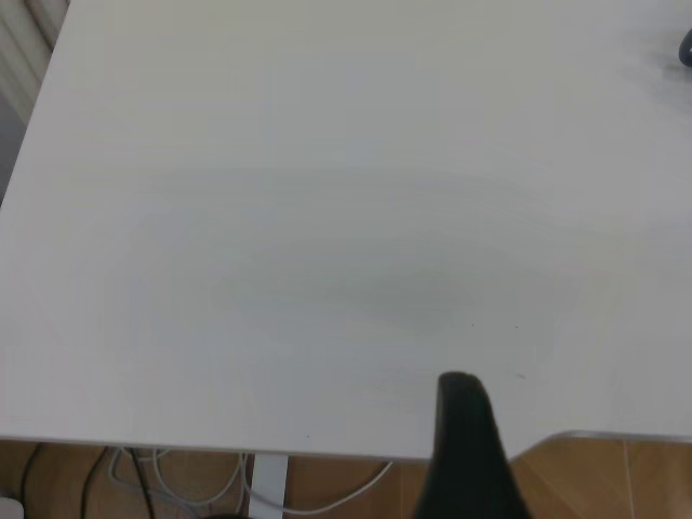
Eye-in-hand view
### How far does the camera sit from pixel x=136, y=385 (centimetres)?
48.8cm

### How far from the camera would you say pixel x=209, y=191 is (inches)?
21.9in

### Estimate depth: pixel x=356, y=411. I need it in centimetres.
47.5cm

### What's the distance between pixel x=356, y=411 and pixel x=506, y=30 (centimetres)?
38.1cm

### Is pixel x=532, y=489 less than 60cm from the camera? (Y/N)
N

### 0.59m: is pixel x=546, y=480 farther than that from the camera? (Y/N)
Y

